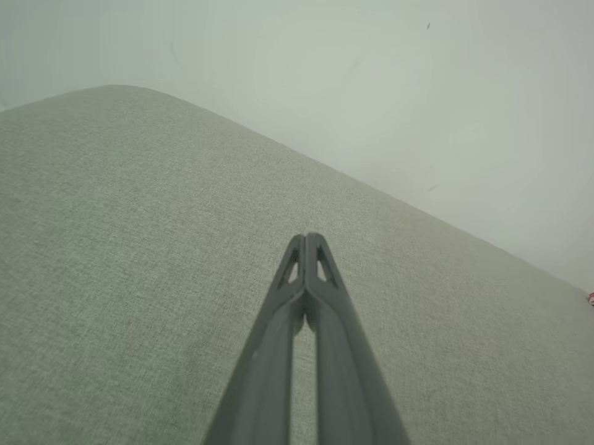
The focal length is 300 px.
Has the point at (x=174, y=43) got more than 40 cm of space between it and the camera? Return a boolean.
True

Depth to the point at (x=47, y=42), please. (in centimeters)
59.2 cm, roughly.

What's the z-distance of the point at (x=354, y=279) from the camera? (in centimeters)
About 26.8 cm.

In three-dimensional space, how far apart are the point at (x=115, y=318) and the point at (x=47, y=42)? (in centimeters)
I get 70.9 cm.

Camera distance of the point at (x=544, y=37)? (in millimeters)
It's roughly 493 mm from the lens.

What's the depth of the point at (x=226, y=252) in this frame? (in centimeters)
23.9 cm or so.

